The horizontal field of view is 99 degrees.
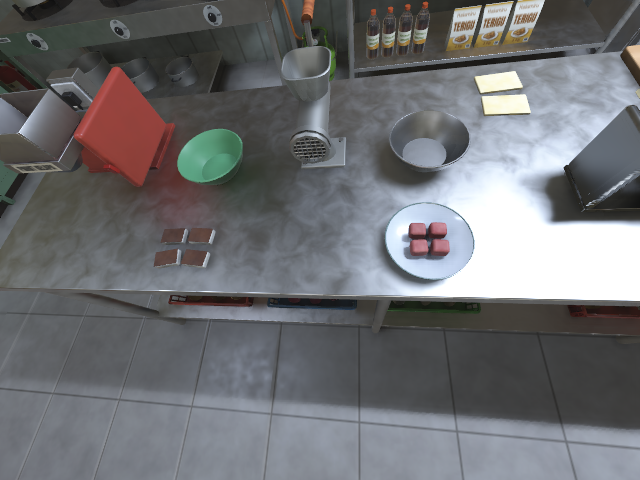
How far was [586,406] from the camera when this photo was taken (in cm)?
109.7

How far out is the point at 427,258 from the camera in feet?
1.881

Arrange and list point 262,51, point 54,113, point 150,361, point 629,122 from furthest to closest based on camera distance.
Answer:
point 262,51
point 150,361
point 54,113
point 629,122

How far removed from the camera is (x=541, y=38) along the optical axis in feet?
5.631

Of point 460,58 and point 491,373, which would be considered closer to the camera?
point 491,373

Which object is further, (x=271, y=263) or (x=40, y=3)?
(x=40, y=3)

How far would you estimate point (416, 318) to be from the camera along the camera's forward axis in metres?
1.125

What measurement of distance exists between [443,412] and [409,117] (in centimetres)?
118.3

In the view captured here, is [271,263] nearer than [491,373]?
Yes

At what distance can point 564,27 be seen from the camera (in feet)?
5.670

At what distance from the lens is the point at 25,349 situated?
1.566 m

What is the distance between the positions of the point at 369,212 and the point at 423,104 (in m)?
0.385

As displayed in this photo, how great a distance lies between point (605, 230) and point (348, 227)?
1.712 ft

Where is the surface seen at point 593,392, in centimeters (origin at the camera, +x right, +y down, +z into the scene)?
(112.0, 62.4, 111.2)

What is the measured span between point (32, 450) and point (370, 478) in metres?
1.630

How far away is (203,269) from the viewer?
2.134 feet

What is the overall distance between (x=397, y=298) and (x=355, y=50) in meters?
2.017

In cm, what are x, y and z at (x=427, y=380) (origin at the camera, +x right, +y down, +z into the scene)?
(48.0, 62.8, 121.4)

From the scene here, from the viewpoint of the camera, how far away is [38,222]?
0.797 metres

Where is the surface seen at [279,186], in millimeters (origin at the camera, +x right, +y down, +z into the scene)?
(-108, -142, 723)

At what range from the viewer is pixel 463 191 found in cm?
63.8

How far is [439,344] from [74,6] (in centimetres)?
299.6

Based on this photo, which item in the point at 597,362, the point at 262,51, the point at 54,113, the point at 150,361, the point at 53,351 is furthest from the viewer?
the point at 262,51
